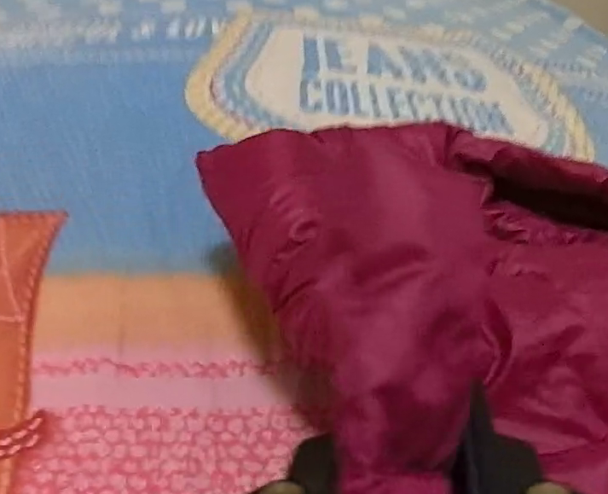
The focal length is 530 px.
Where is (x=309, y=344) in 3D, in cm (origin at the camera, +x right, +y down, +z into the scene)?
(0.1, 2.7, 14.6)

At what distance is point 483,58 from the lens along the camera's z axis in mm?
483

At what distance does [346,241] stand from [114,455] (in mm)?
105

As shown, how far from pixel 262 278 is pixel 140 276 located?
0.238 ft

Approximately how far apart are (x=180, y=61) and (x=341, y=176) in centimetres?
25.4

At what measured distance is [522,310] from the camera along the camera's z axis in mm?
156

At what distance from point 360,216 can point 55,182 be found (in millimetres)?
182

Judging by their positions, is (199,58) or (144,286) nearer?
(144,286)

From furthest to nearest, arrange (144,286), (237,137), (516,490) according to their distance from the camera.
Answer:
(237,137)
(144,286)
(516,490)

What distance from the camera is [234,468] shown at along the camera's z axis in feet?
0.52

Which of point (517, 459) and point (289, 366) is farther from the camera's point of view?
point (289, 366)

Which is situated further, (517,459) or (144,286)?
(144,286)

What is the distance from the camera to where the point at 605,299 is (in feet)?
0.54

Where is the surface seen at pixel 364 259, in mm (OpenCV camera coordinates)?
(18, 4, 159)

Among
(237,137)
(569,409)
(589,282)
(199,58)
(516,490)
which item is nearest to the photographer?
(516,490)

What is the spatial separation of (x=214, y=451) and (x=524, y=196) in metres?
0.20

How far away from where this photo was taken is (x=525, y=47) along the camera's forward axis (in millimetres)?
552

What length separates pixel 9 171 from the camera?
269 mm

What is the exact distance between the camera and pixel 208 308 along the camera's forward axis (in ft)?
0.69

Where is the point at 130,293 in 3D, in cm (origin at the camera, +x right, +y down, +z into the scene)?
(-7.4, 1.9, 21.4)

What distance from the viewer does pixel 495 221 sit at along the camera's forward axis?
239 millimetres

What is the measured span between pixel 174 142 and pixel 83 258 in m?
0.10

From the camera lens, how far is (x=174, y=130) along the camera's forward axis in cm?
31.3
